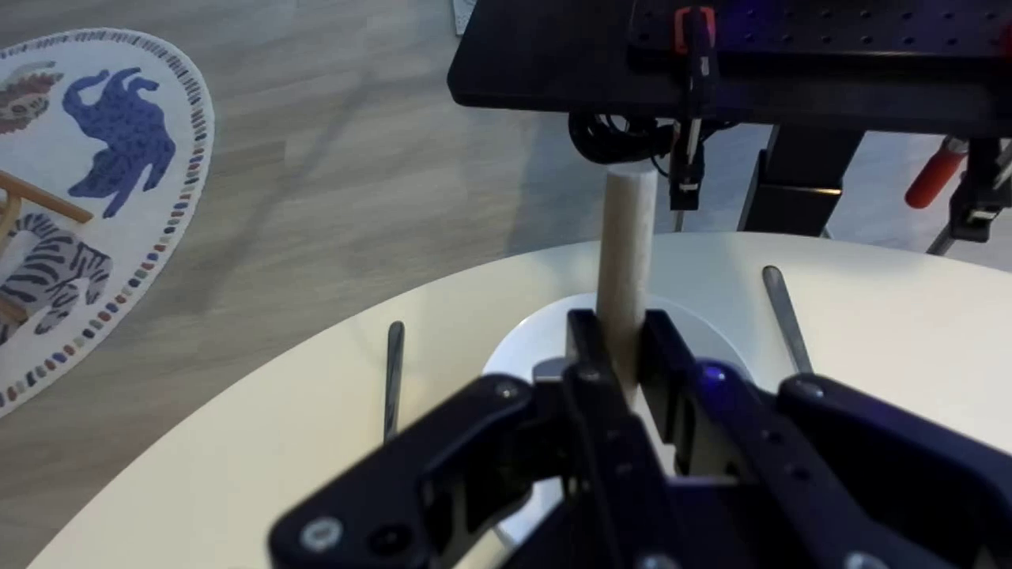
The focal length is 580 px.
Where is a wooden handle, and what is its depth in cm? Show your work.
Location: (630, 188)
Edge pixels: (598, 281), (647, 285)
Span in pixels = sqrt((647 - 598)^2 + (285 - 281)^2) = 49 px
Physical span: about 1.3 cm
Depth = focal length * physical span / span in pixels = 580 * 1.3 / 49 = 15.4 cm
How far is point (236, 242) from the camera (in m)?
1.519
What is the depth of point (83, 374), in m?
1.396
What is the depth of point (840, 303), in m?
0.415
